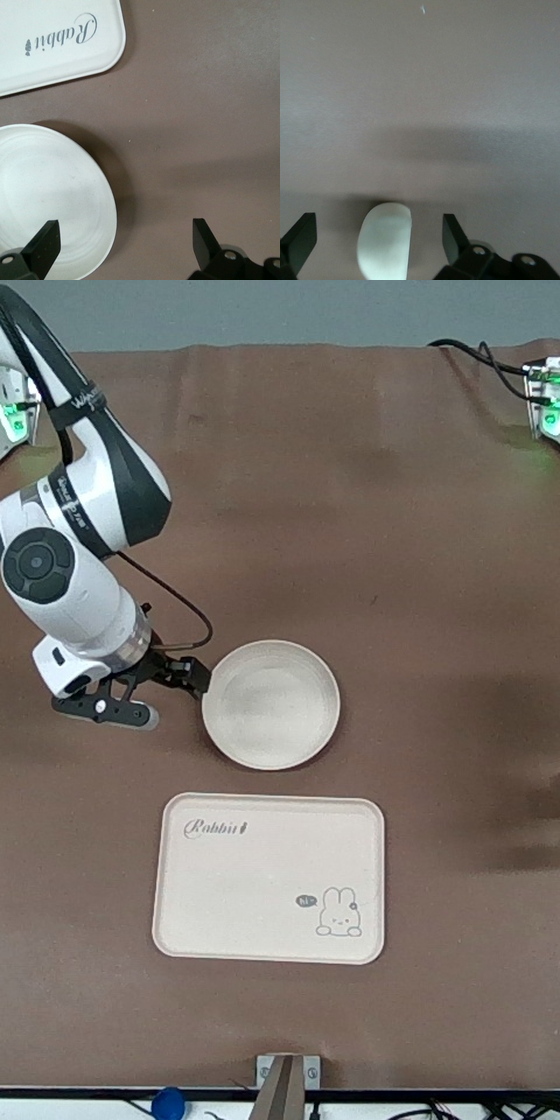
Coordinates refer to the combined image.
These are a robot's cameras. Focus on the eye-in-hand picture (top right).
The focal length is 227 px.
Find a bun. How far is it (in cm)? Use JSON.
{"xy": [385, 240], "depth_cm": 17.5}
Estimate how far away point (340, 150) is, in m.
0.201
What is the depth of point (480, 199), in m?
0.206
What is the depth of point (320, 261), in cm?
20.7
